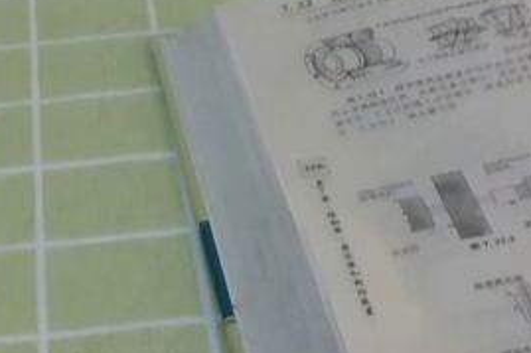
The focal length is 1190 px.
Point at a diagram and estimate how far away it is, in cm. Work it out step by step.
Location: (342, 58)
Edge pixels: (309, 71), (390, 44)
Span in pixels = sqrt((390 - 309)^2 + (71 - 44)^2) = 85 px
Actual span: about 3.1 cm
Distance = focal length * actual span / span in pixels = 1190 * 3.1 / 85 = 43.4 cm
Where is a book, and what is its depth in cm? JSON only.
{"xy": [490, 166], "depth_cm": 36.5}
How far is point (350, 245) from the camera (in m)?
0.346
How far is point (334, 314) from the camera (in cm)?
32.5
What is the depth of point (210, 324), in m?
0.352
